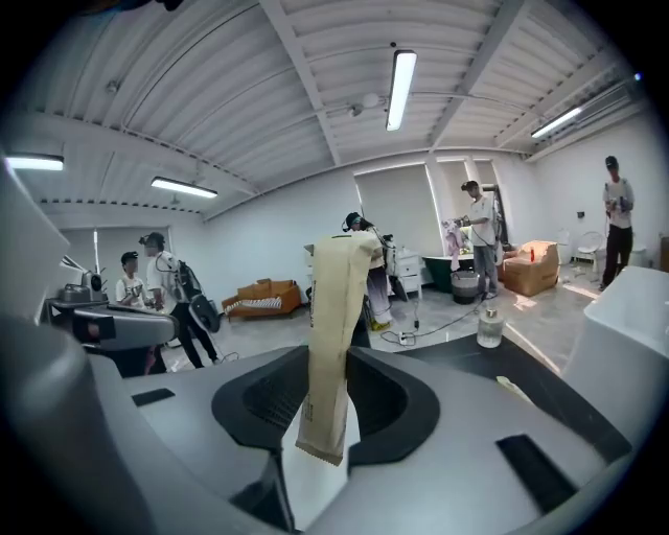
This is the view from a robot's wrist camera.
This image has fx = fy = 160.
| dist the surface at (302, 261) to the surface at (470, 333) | 2.918 metres |
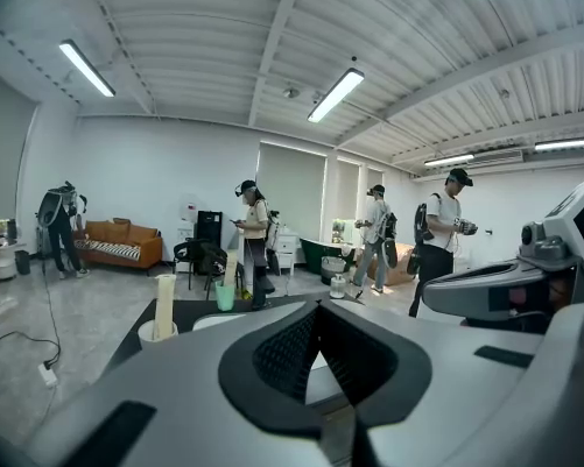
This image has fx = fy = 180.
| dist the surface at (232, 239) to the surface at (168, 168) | 1.707 metres |
